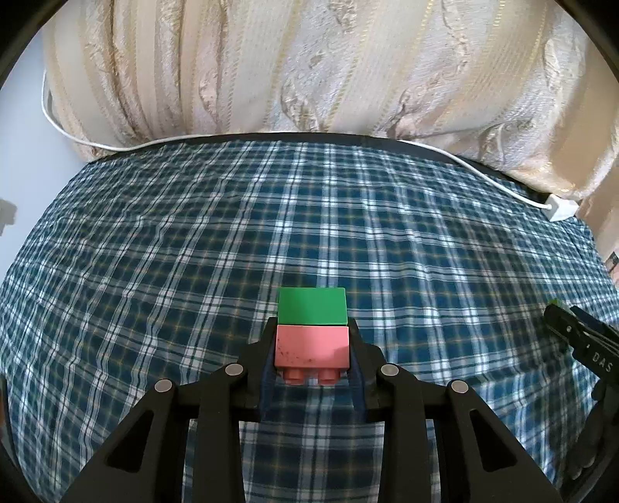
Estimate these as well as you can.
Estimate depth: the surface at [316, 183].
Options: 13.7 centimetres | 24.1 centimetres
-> 24.1 centimetres
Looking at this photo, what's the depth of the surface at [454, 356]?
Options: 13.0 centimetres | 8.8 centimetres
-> 13.0 centimetres
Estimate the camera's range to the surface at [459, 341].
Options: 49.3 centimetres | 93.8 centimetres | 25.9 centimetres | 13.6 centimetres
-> 13.6 centimetres
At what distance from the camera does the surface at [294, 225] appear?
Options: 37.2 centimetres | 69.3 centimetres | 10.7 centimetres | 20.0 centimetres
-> 20.0 centimetres
